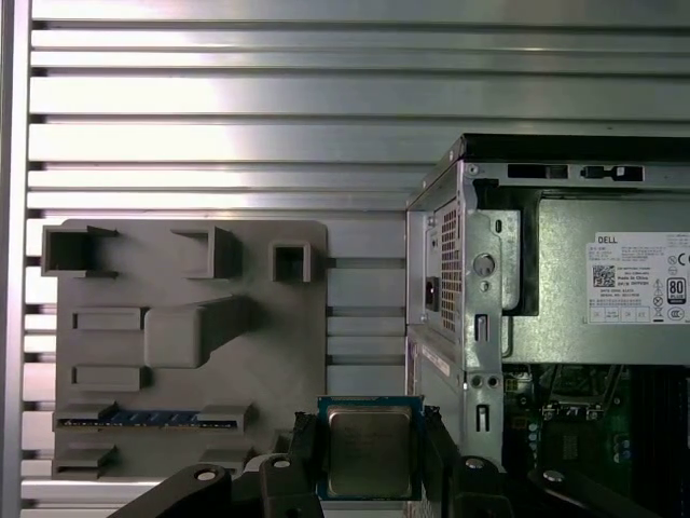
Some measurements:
camera range to the spot at (87, 377) ... 33.4 cm
distance from camera to the cpu at (370, 451) ... 14.8 cm
the spot at (277, 250) depth estimate ... 31.3 cm
distance from camera to the spot at (510, 337) ... 19.4 cm
the spot at (520, 140)-the spot at (252, 236) closer to camera ... The spot at (520, 140)
camera range to the spot at (87, 106) ... 35.5 cm
depth at the spot at (17, 283) ... 35.1 cm
